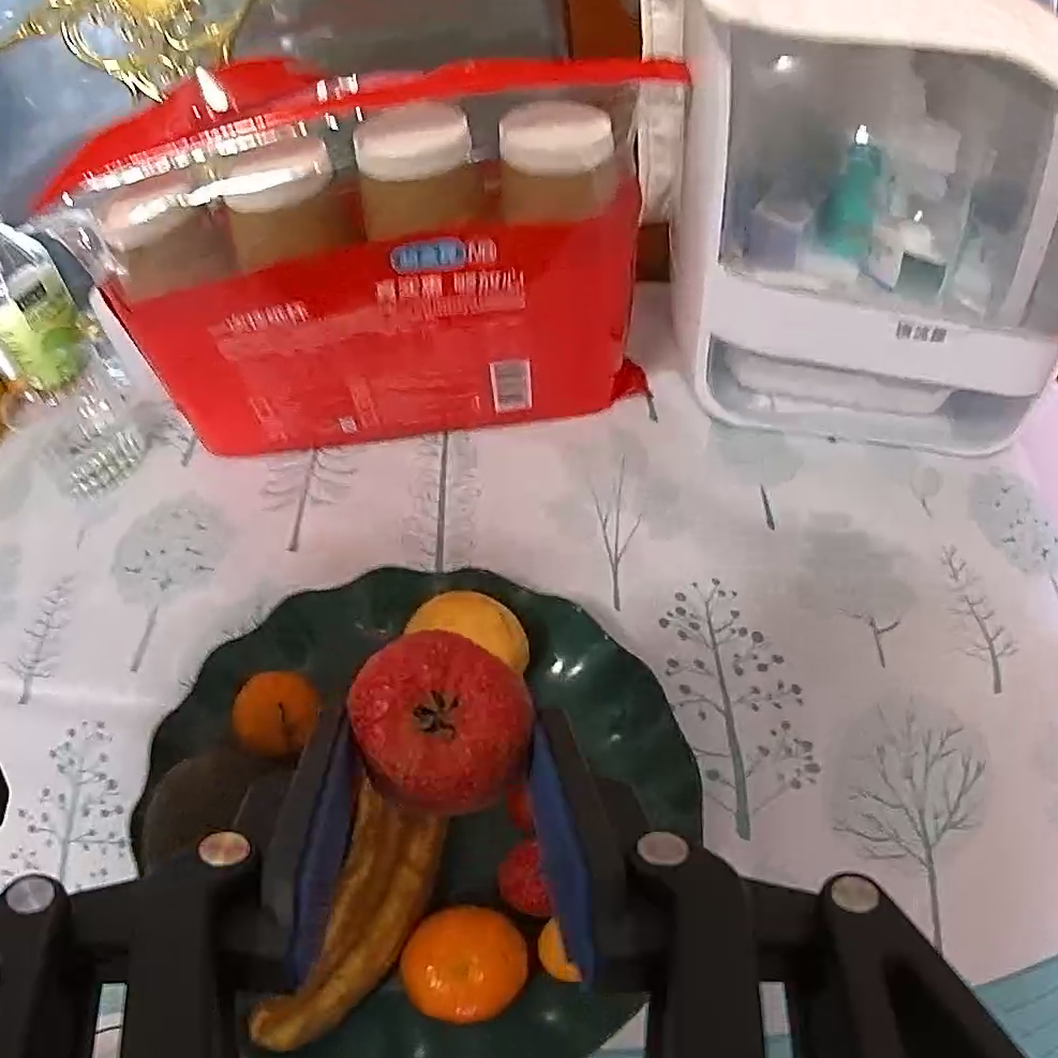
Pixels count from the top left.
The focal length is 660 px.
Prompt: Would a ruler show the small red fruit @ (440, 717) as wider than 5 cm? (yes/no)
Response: no

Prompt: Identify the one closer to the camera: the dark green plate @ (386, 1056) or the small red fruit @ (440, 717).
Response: small red fruit

